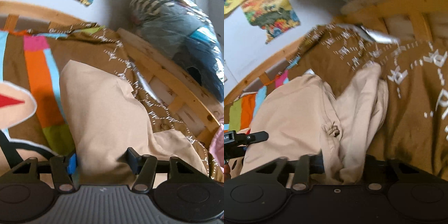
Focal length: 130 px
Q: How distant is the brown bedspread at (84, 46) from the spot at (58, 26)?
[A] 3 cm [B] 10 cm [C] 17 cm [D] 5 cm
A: C
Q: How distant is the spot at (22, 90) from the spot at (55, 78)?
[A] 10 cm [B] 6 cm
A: A
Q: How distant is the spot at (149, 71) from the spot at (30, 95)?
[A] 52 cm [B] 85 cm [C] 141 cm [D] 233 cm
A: A
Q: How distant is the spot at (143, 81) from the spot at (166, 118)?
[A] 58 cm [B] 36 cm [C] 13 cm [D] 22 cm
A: D
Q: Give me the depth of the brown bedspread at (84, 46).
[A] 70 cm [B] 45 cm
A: B
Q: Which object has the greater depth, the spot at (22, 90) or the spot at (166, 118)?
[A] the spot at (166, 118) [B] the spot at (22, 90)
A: A
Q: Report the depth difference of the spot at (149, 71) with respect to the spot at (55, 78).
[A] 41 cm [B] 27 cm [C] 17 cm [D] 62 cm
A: B
